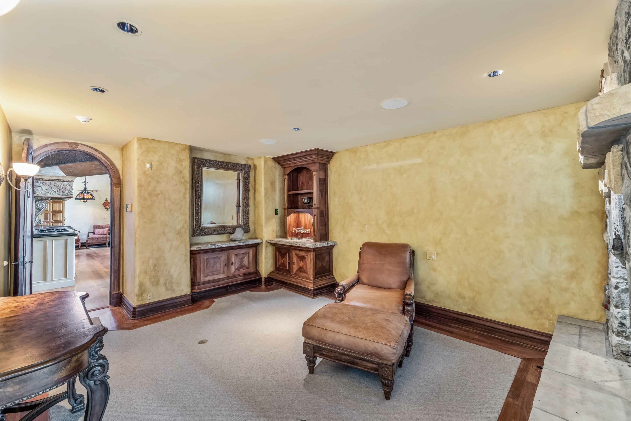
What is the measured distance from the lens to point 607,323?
2.36m

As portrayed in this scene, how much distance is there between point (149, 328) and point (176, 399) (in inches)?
65.0

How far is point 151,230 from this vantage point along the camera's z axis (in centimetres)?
392

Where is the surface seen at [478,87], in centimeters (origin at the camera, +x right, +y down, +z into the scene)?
(136, -102, 233)

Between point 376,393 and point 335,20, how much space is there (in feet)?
8.56

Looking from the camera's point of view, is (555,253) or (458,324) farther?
(458,324)

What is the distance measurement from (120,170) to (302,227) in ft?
10.3

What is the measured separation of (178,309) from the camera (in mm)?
4141

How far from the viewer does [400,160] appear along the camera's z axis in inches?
159

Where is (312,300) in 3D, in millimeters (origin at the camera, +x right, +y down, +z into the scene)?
(-42, 1449, 4477)

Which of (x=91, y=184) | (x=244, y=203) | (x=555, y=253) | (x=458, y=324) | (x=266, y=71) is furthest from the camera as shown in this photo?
(x=91, y=184)

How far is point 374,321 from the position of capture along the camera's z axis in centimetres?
240

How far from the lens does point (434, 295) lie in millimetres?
3701

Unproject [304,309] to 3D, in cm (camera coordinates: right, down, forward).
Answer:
(-16, 145, 407)

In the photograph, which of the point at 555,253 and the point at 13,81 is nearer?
the point at 13,81

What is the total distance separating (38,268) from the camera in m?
5.27

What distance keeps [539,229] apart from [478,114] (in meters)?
1.37

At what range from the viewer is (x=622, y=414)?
4.60ft

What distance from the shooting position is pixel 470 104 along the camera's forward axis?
2.69 metres

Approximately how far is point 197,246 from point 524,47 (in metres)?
4.56

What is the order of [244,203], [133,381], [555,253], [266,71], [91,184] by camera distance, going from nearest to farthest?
[266,71], [133,381], [555,253], [244,203], [91,184]

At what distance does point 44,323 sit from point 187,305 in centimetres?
280
